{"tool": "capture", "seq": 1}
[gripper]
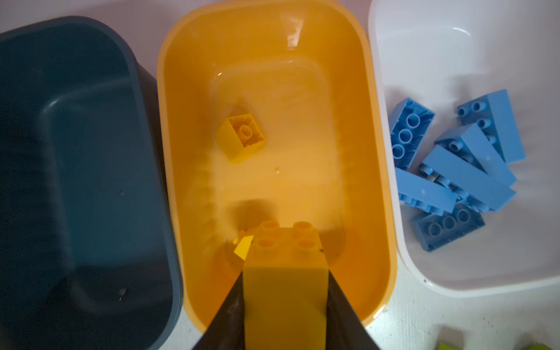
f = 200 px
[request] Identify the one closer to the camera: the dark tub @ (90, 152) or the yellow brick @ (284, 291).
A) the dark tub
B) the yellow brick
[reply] B
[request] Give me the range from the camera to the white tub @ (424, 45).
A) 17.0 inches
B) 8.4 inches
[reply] B
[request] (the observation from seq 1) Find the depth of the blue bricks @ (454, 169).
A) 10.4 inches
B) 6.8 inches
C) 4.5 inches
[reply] B
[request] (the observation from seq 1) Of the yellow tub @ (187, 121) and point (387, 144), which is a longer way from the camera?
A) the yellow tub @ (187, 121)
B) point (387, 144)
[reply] A
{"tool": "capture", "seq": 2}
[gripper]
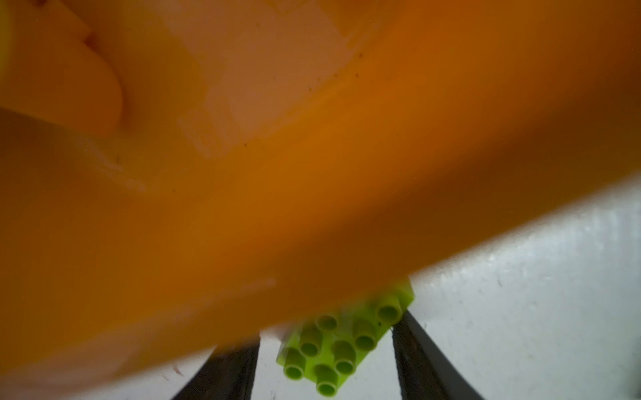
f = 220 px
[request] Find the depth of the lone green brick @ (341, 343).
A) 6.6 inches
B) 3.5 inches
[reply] B
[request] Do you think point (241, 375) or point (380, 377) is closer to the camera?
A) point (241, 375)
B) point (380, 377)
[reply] A
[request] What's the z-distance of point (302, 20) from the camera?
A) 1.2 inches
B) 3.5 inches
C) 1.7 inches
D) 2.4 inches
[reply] D
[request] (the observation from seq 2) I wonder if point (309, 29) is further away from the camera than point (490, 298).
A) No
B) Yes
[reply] A
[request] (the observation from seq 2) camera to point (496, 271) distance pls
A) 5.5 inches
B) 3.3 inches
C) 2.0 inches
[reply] B
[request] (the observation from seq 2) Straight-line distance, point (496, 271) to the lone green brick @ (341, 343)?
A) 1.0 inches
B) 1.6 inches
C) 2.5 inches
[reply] C
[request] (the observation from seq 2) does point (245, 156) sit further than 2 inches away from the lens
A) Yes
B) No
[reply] A
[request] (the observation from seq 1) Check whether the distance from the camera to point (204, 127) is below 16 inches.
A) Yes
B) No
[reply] A
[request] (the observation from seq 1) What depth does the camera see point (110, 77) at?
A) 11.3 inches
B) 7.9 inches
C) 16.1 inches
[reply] B
